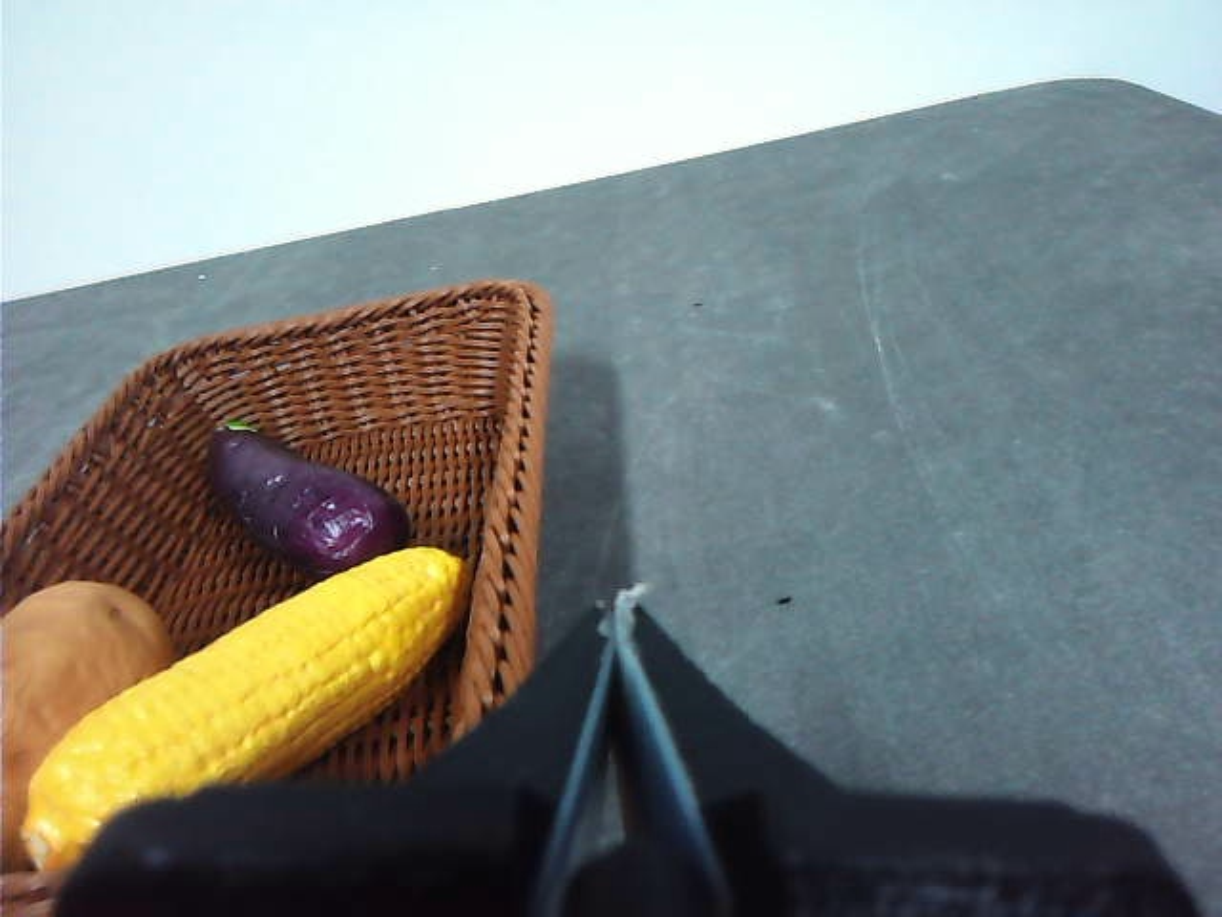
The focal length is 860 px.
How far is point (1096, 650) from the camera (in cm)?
25.2
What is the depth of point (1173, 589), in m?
0.266
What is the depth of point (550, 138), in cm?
69.9
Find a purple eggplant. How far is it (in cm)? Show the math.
Pixel: (308, 505)
Edges: (278, 555), (321, 465)
Size in pixels = √((321 - 278)² + (555 - 465)²) = 100 px
True size ≈ 3.4 cm
Distance from the camera = focal length × true size / size in pixels = 860 × 3.4 / 100 = 29.2 cm
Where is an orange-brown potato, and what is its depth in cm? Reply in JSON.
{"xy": [58, 660], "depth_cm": 22.5}
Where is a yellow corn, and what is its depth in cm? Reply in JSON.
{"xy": [239, 698], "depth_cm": 21.3}
